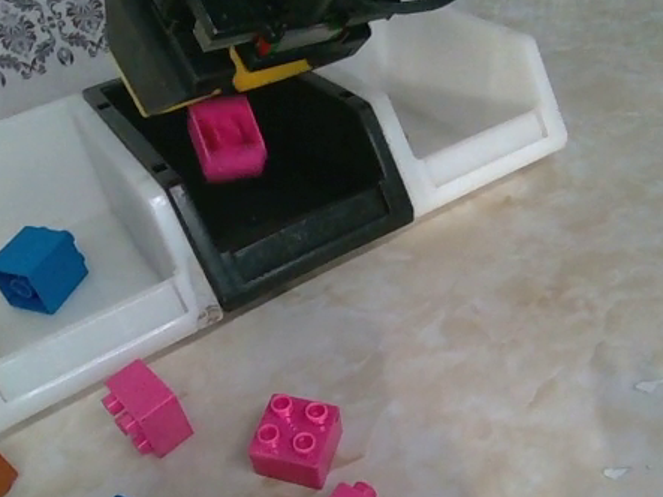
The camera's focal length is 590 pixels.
(1) Is the pink brick at pixel (145, 409) too wide for a parallel gripper with a 3.8 cm stroke?
Solution: No
(2) Keeping the camera still, which direction would the pink brick at pixel (145, 409) have to move to be centred left-to-right in the image? Answer left or right.
Solution: Right
